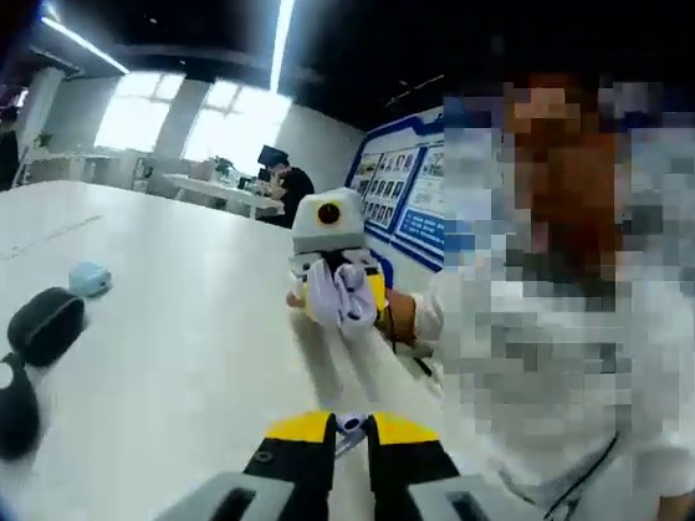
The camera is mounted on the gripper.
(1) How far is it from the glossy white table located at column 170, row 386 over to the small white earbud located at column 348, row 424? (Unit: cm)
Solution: 13.5 centimetres
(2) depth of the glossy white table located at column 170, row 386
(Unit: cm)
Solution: 14.1 centimetres
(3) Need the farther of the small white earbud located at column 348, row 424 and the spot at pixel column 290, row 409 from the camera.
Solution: The spot at pixel column 290, row 409
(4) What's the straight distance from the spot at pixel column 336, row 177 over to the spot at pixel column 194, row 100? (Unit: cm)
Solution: 304.8 centimetres
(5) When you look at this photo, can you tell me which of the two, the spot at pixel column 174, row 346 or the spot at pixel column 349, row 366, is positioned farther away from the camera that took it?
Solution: The spot at pixel column 349, row 366
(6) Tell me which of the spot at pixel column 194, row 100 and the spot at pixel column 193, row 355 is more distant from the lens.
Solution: The spot at pixel column 194, row 100
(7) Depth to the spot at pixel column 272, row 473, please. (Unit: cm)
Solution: 5.6 centimetres
